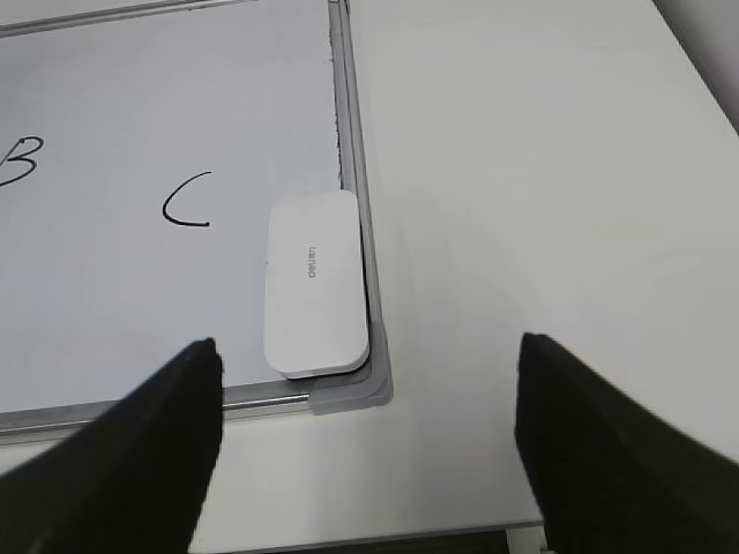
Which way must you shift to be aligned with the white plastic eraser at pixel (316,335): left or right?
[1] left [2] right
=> [1] left
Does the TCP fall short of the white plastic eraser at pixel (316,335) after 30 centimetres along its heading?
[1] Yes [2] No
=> [2] No
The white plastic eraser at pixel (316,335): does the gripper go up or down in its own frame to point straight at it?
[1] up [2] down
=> [2] down
